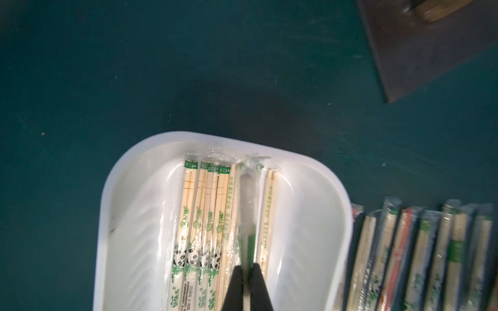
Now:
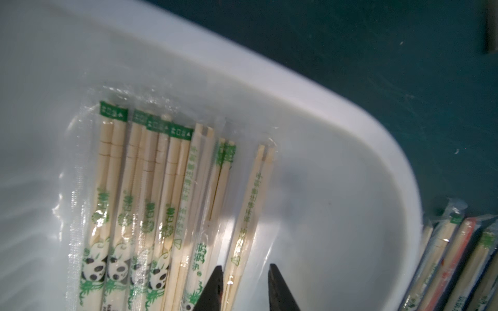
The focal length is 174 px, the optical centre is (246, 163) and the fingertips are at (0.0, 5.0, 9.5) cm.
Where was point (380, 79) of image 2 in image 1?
[320, 125]
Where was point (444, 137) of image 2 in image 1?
[372, 155]
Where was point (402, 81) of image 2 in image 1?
[335, 124]
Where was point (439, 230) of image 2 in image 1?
[383, 219]
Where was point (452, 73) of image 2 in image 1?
[367, 117]
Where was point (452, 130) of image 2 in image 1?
[376, 150]
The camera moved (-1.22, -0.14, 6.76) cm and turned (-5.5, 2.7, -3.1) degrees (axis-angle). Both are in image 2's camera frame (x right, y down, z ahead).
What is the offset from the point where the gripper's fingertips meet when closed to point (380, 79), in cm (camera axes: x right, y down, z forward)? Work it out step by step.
Match in image 1: (320, 125)
Lens distortion: small
Without the rotation = (320, 125) rotated by (5.5, -2.7, 3.1) degrees = (315, 112)
Shift in x = 315 - 380 = -65 px
Pixels from centre = 315 - 246 = 69 px
Depth = (focal length * move right - pixels from centre * move ahead) / shift = (174 * (-1.22) - 69 * 6.76) / (-65) = (-212.28 - 466.44) / (-65) = -678.72 / (-65) = 10.4 cm
Right of the camera: about 8.1 cm
Down from the camera: about -4.7 cm
Offset = (right, down, depth) - fingertips = (8.1, -4.7, 10.4) - (0.0, 5.0, 9.5) = (8.1, -9.7, 0.9) cm
Between the fingers? no
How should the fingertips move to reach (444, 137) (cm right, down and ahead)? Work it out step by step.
Match in image 1: (372, 155)
Lens distortion: small
Without the rotation = (372, 155) rotated by (5.5, -2.7, 3.1) degrees = (361, 145)
Shift in x = 361 - 444 = -83 px
Pixels from centre = 361 - 246 = 115 px
Depth = (focal length * move right - pixels from centre * move ahead) / shift = (174 * (-1.22) - 115 * 6.76) / (-83) = (-212.28 - 777.4) / (-83) = -989.68 / (-83) = 11.9 cm
Right of the camera = (x - centre x) * depth / focal length = (444 - 246) * 11.9 / 174 = 13.5 cm
Down from the camera = (y - centre y) * depth / focal length = (137 - 163) * 11.9 / 174 = -1.8 cm
Offset = (right, down, depth) - fingertips = (13.5, -1.8, 11.9) - (0.0, 5.0, 9.5) = (13.5, -6.8, 2.4) cm
Between the fingers? no
